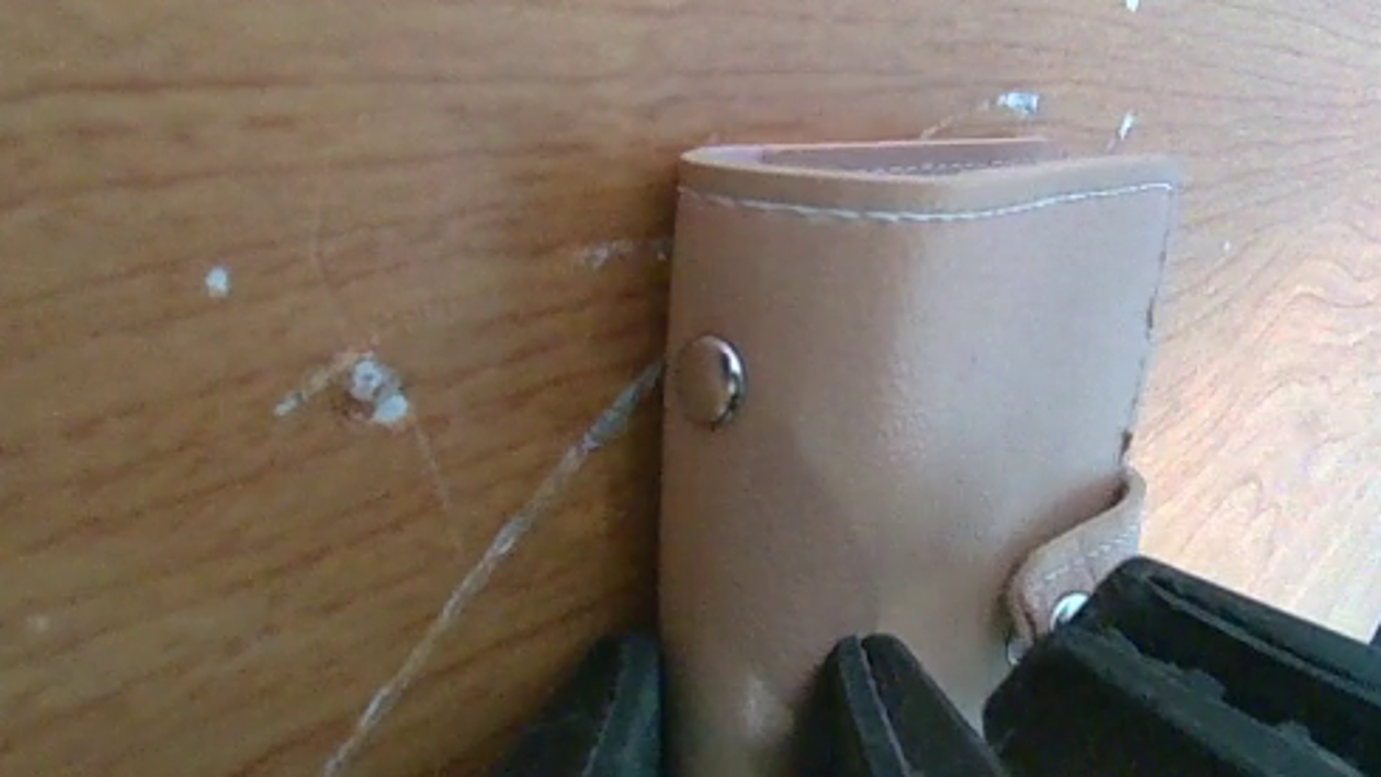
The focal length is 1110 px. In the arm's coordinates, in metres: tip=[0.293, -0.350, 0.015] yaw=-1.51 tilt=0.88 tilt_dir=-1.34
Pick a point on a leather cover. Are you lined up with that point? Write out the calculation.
Leather cover: pixel (930, 303)
Going straight down, the gripper lands at: (737, 704)
Error right in the picture ≈ 0.011 m
Error up in the picture ≈ 0.035 m
Picture right, in the arm's axes = (cos(yaw), sin(yaw)) = (cos(-1.51), sin(-1.51)) = (0.061, -0.998)
Picture up, in the arm's axes = (-sin(yaw), cos(yaw)) = (0.998, 0.061)
Move = error right × picture right + error up × picture up = 0.011 × (0.061, -0.998) + 0.035 × (0.998, 0.061) = (0.036, -0.009) m
New position = tip + move = (0.293, -0.350) + (0.036, -0.009) = (0.329, -0.359) m
Length of the move = √(0.036² + (-0.009)²) = 0.037 m
Lined up (within 0.02 m)? 0.037 ≥ 0.02, so no
